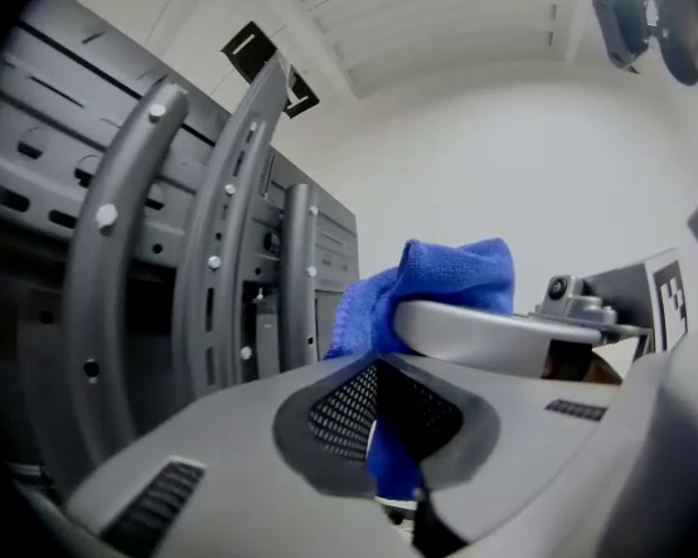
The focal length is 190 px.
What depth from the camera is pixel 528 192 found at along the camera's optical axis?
1.734 ft

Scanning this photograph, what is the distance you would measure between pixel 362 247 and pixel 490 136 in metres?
0.84

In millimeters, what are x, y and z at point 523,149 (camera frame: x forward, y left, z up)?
(528, -777, 570)

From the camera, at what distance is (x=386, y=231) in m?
0.83

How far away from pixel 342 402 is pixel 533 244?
2.774 ft

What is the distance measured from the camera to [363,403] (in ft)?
0.31

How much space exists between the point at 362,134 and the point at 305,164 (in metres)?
0.45

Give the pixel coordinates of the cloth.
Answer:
(442,273)

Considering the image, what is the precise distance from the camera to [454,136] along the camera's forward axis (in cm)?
69.6

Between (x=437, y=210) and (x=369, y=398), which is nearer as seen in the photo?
(x=369, y=398)

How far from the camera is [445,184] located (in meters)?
0.71

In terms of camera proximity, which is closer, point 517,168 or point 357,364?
point 357,364

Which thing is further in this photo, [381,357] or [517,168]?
[517,168]

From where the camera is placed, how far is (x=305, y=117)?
1.28 m

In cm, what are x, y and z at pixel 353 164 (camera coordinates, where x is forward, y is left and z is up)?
(96.9, -1.7, 65.4)

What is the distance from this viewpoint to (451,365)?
3.28 inches

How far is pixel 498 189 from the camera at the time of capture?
59.7cm

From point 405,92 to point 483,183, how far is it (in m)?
0.85
